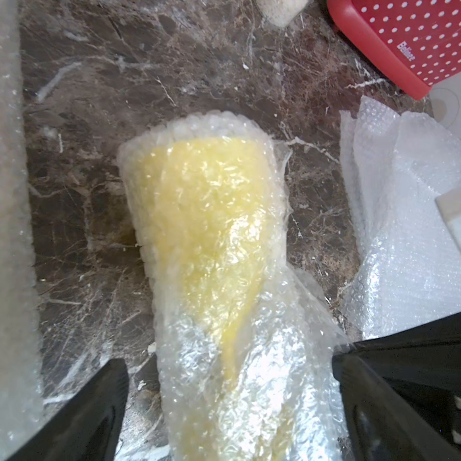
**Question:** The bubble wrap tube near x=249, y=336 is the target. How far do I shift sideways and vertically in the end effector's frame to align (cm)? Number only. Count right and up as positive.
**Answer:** 0.8, -2.2

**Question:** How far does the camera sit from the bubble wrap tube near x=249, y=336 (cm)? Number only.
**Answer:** 13.6

